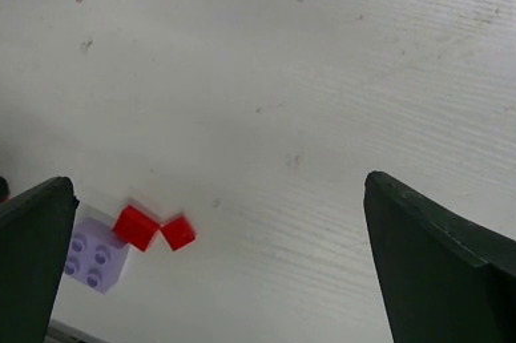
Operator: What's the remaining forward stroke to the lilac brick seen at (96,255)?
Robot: Around 5.5 centimeters
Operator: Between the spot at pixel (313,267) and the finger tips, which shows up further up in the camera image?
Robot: The finger tips
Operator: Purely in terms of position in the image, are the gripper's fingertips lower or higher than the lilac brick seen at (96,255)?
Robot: Higher
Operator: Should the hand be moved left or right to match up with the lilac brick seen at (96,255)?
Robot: Left
